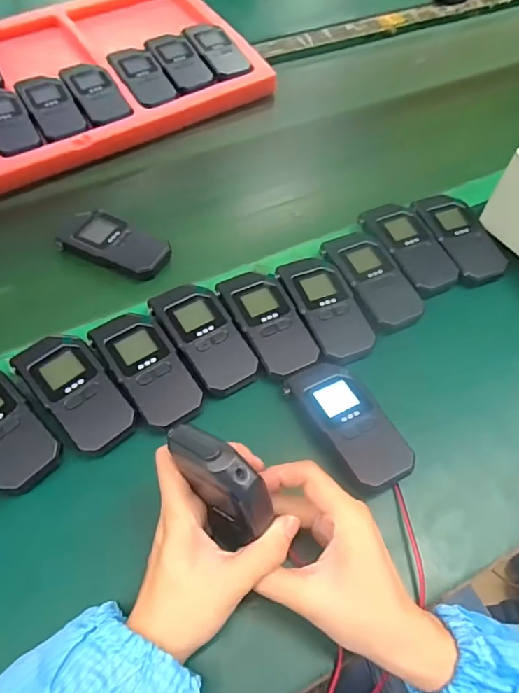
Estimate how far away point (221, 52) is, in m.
0.672
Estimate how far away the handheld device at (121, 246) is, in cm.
51.6
